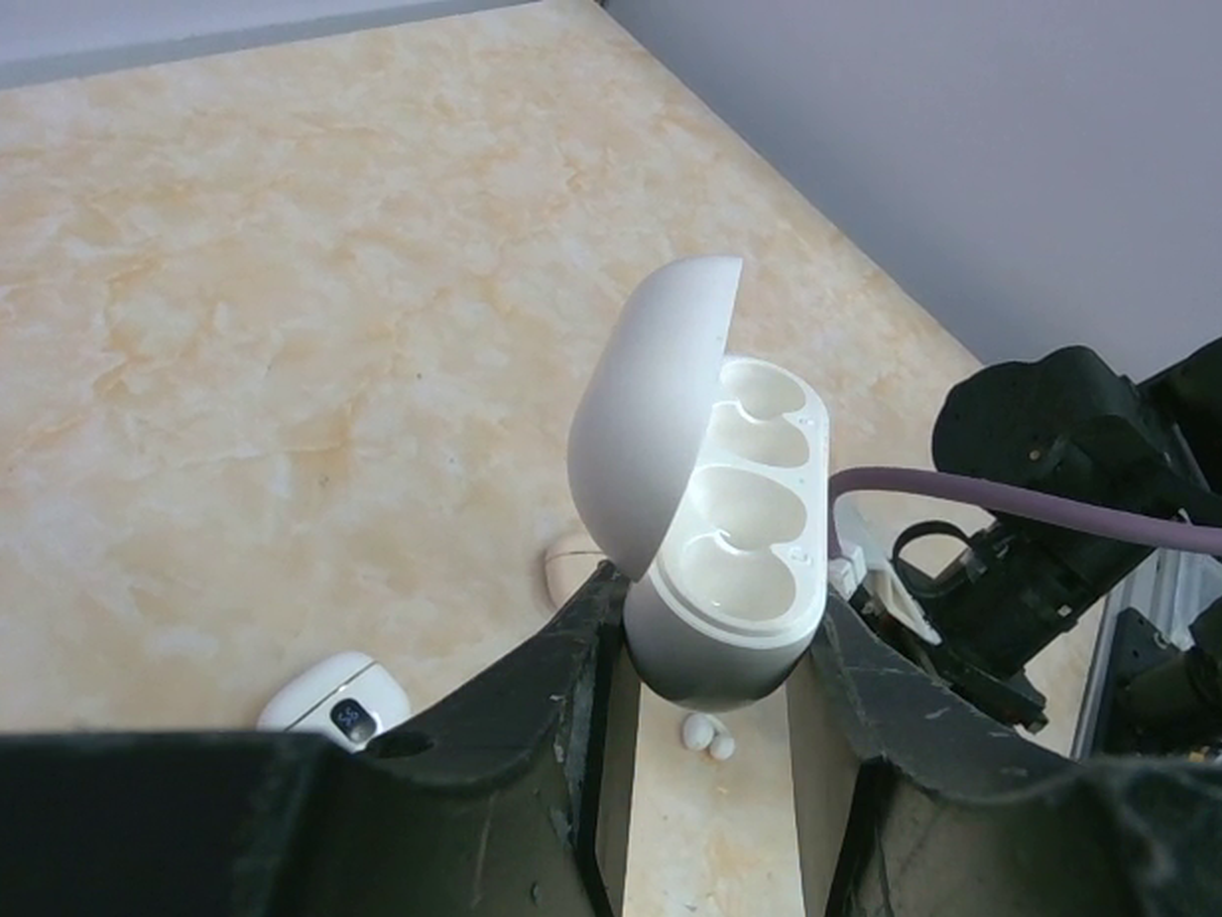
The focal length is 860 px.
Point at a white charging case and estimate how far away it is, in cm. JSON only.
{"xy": [699, 437], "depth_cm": 10.5}
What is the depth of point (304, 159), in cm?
51.2
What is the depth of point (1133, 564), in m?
0.366
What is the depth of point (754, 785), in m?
0.437
